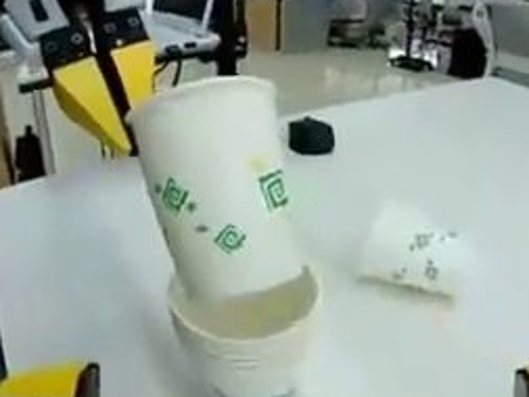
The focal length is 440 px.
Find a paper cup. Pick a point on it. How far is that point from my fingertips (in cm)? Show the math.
Where the fingertips would meet: at (338, 338), depth ≈ 12.8 cm
Paper cup: at (210, 149), depth ≈ 16.2 cm
Ahead = object depth − fingertip depth = 16.2 − 12.8 = 3.4 cm
Right of the fingertips ≈ -4.6 cm
Down from the fingertips ≈ -5.9 cm
Straight-line distance = √(ahead² + right² + down²) = √(3.4² + (-4.6)² + (-5.9)²) = 8.2 cm
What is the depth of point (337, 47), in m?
5.204
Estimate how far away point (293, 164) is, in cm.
57.7
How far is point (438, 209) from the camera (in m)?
0.475
